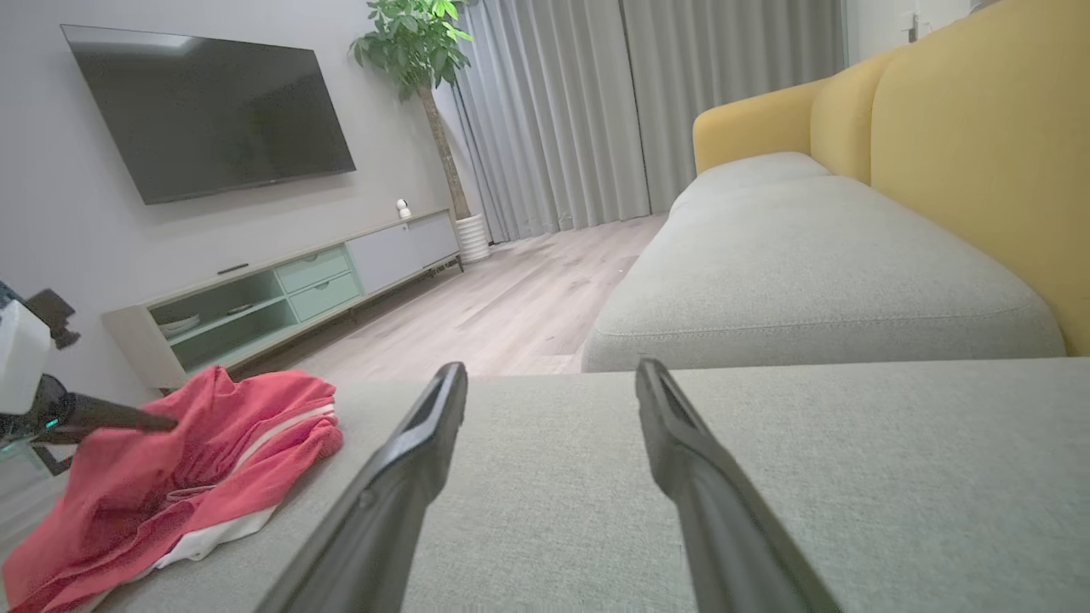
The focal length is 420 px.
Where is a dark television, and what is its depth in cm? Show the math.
Pixel: (214, 105)
Endpoints: (198, 38), (224, 190)
Size in pixels = sqrt((224 - 198)^2 + (190 - 38)^2) = 154 px
Real size ≈ 74.1 cm
Depth = focal length * real size / size in pixels = 420 * 74.1 / 154 = 202.1 cm
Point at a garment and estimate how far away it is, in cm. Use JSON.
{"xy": [180, 490], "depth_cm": 34.0}
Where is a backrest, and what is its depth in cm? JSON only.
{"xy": [982, 96], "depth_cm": 58.6}
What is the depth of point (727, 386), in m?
0.353
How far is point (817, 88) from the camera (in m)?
2.155
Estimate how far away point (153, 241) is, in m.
1.839
